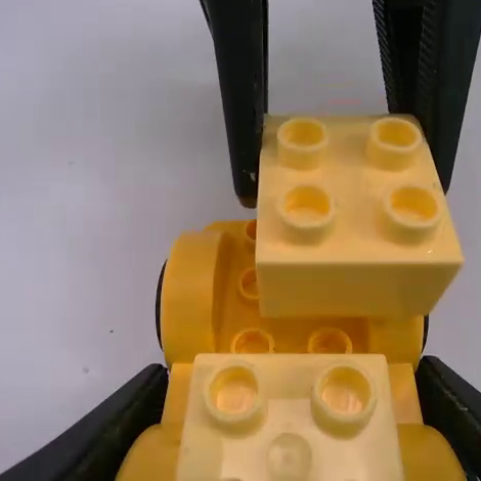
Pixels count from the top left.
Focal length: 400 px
With the gripper as reference, the block @ (x=357, y=241) sits to the right.
For the jaws to point directly at the block @ (x=357, y=241), the camera frame direction is up.
